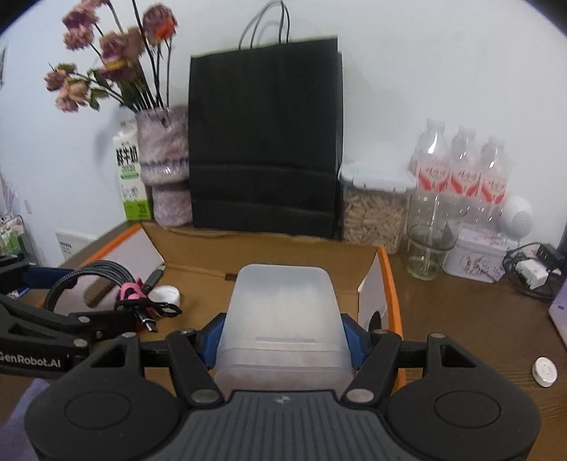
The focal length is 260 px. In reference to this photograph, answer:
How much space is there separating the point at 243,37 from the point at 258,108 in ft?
0.680

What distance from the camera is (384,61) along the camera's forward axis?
1.116 feet

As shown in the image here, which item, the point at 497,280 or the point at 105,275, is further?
the point at 497,280

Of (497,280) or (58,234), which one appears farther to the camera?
(58,234)

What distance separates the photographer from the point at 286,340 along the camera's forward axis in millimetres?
108

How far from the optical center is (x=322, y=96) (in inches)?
12.19

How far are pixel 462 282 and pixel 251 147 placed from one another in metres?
0.391

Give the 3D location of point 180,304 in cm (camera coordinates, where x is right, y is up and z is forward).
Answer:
(-12.8, -5.9, 30.5)

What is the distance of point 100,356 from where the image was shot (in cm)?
6.5

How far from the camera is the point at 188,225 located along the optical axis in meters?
0.512

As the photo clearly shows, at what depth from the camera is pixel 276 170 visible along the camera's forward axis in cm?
38.9

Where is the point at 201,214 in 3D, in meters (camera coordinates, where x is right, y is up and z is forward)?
(-0.151, 0.077, 0.463)

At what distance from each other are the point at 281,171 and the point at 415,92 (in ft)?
0.928

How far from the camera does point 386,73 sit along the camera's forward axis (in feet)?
1.154

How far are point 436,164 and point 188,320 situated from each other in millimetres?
429

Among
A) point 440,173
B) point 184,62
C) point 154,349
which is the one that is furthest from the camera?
point 184,62

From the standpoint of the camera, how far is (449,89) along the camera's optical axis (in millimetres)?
326
